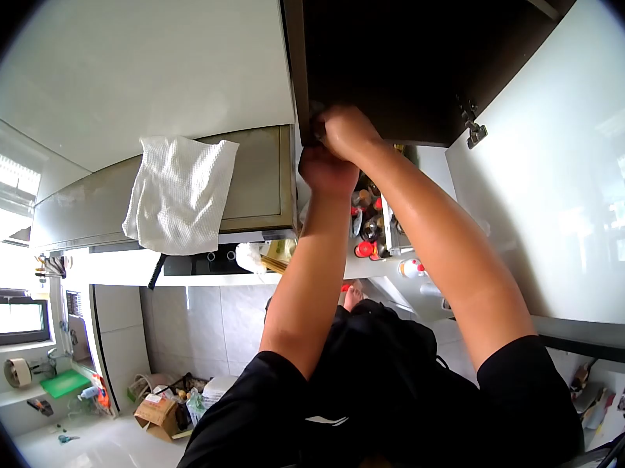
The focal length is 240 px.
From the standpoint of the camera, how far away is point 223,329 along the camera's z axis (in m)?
1.681

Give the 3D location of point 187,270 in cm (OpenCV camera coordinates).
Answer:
(-68.7, 19.2, 117.5)

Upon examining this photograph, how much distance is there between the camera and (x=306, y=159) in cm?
41.8

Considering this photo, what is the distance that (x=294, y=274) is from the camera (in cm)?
36.3

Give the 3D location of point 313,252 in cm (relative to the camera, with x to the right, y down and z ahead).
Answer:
(0.2, 2.9, 36.8)

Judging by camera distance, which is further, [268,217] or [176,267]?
[176,267]

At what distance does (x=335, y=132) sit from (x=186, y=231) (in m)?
0.258

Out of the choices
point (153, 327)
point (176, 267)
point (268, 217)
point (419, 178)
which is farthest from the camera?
point (153, 327)

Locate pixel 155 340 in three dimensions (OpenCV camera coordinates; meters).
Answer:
(-1.346, 0.885, 1.569)

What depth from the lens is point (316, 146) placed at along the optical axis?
0.433 m

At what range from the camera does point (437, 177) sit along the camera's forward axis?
0.621 meters

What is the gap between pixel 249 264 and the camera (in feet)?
3.305

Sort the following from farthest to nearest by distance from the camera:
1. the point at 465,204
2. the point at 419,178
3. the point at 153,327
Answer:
the point at 153,327 > the point at 465,204 > the point at 419,178

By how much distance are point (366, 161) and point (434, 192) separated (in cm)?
10.1

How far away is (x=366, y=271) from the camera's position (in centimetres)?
107.7

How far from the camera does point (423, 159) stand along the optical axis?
0.635m

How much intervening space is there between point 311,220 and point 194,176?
0.645 ft

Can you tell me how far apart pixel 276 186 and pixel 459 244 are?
0.245m

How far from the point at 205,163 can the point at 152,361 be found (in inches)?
79.05

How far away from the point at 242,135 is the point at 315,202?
0.520 feet

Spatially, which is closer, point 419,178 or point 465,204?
point 419,178

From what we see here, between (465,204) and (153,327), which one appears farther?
(153,327)

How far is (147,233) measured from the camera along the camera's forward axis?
302mm
